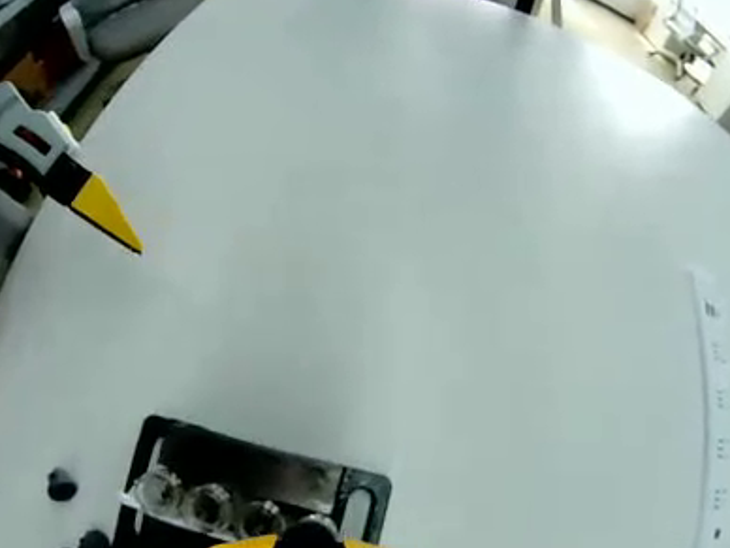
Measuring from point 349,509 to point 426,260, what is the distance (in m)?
0.154

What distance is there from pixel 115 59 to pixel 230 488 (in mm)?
1433

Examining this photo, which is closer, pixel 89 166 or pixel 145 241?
pixel 145 241

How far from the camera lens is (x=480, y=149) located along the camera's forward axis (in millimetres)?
313

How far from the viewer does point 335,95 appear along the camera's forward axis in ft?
1.071

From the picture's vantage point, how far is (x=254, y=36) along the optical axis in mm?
377

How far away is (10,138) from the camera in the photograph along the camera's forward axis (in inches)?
5.40

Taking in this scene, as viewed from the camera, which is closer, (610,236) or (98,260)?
(98,260)

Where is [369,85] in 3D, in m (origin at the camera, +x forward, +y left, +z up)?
(0.339, -0.010, 0.173)

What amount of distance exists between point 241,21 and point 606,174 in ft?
1.392

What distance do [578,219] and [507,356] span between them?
0.479 ft

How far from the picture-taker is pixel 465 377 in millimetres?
219

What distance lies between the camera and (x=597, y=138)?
35.8 centimetres

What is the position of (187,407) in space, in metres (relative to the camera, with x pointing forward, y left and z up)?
(0.191, 0.095, -0.071)

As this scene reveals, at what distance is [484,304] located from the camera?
9.56 inches

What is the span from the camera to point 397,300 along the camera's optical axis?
0.776 ft

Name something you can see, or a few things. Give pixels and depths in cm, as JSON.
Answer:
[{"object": "small dark stopper", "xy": [305, 547], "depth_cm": 10.1}]

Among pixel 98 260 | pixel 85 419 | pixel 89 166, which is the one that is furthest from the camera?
pixel 89 166
